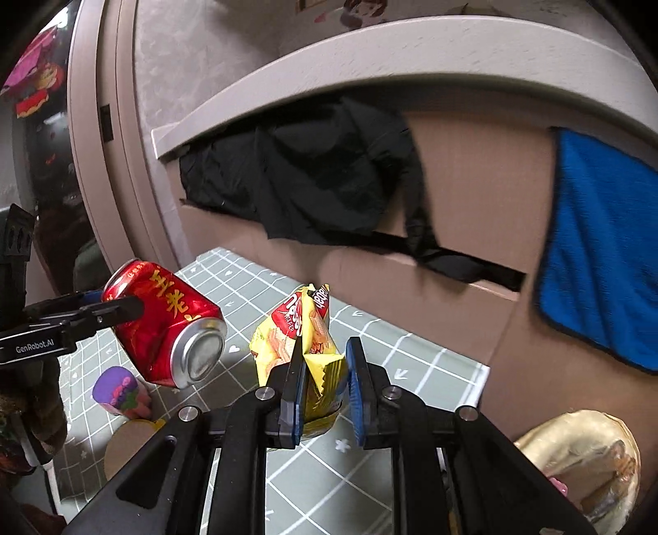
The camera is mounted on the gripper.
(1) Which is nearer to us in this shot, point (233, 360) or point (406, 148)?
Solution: point (406, 148)
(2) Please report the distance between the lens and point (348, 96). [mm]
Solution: 204
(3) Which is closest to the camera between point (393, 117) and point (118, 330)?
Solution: point (118, 330)
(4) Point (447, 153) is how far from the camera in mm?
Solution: 180
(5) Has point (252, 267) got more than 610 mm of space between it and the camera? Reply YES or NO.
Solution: NO
